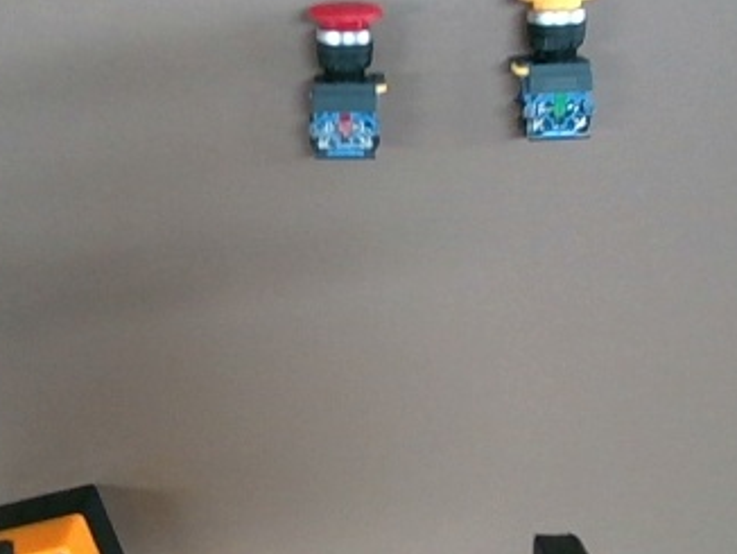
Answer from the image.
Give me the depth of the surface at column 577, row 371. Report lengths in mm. The camera is 530 millimetres from the surface at column 577, row 371.
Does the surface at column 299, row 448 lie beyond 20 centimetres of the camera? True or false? true
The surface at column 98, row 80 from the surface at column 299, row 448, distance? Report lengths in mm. About 248 millimetres.
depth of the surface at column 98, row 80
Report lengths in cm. Close to 45.9 centimetres.
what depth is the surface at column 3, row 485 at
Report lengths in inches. It's about 21.4 inches away.
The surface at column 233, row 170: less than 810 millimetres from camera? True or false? true
